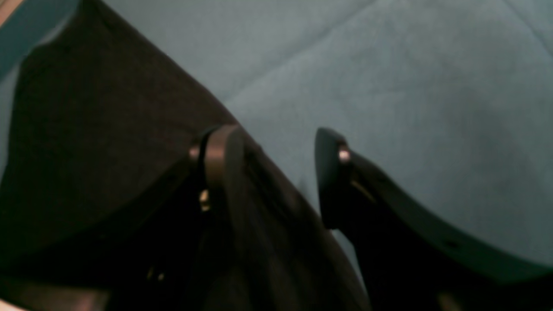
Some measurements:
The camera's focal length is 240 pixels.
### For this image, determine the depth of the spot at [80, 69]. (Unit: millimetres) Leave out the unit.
191

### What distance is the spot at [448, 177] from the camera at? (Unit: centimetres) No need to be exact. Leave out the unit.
14

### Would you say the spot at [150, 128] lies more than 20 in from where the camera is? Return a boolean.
false

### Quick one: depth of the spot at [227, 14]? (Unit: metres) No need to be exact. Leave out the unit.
0.18

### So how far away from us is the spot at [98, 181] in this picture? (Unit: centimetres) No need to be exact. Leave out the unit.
17

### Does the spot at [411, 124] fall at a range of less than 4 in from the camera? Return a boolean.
false

